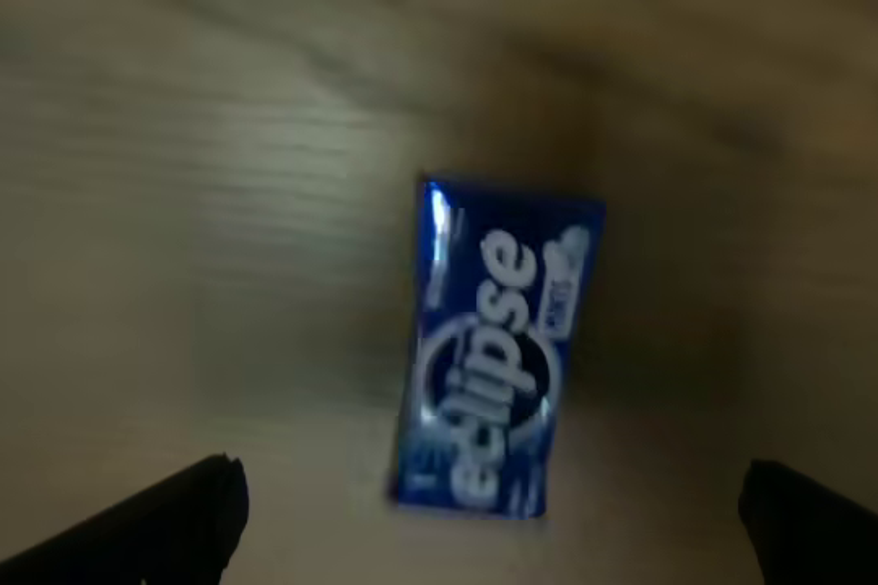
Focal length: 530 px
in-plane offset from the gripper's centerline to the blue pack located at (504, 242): 0.0 inches right and 1.4 inches up
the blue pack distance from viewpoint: 4.0 inches
